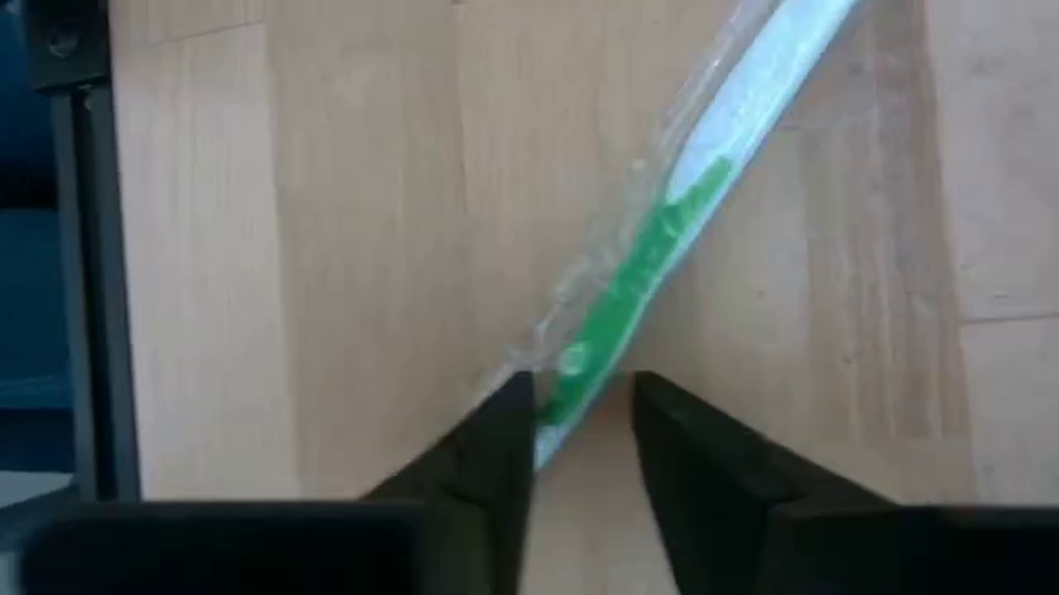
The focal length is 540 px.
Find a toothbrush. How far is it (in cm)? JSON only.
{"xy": [781, 57], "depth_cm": 10.2}
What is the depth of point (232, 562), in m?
0.035
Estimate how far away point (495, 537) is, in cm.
6.0
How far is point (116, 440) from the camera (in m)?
0.132
